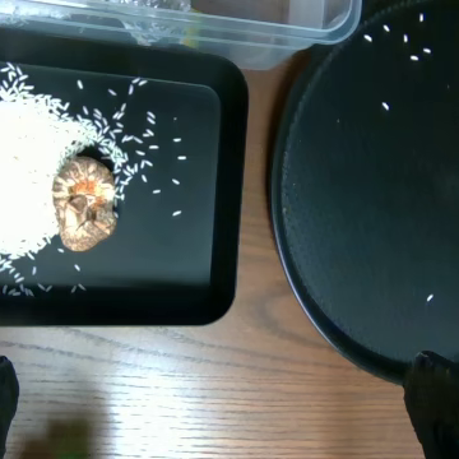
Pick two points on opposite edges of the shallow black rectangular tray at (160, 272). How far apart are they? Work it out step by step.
Actual size: about 19.4 cm
Edge pixels: (24, 32), (24, 324)
Size in pixels = 324 - 32 = 292 px
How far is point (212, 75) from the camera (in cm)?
30.2
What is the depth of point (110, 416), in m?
0.325
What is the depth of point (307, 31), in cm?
22.8
